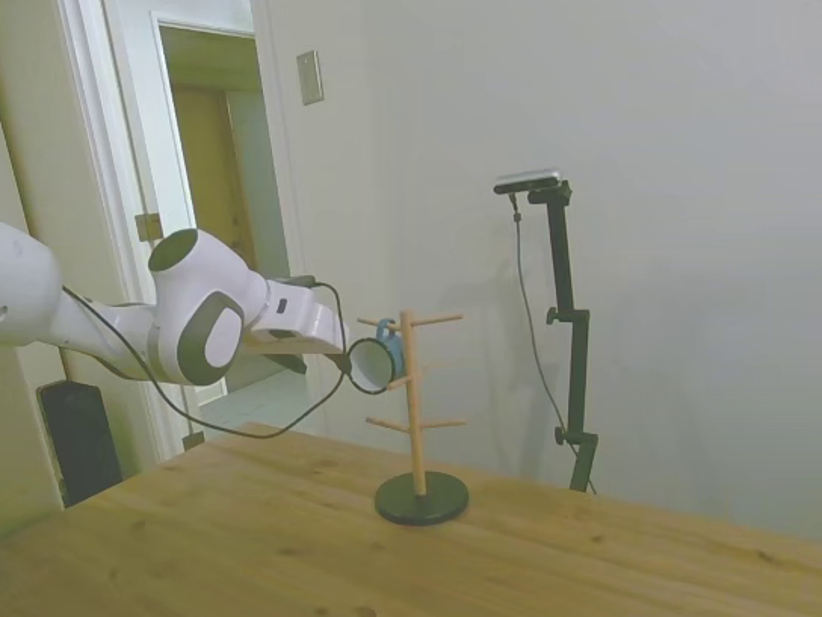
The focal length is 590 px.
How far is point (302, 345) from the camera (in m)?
0.82
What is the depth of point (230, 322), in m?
0.69
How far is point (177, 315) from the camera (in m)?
0.66
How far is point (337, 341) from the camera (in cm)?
78.8
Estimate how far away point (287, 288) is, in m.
0.77
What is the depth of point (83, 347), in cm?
67.8
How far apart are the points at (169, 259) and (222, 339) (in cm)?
10.6
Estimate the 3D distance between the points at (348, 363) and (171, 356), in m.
0.32
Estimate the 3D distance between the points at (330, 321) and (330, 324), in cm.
0.4
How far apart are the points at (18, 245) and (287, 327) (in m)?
0.33
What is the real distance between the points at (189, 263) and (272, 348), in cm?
23.1
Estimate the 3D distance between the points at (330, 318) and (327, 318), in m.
0.006
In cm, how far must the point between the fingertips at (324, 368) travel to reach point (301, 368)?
4.0
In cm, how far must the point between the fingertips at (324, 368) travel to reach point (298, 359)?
4.5
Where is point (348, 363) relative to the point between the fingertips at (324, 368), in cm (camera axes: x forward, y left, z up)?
-3.2, -3.8, 0.8
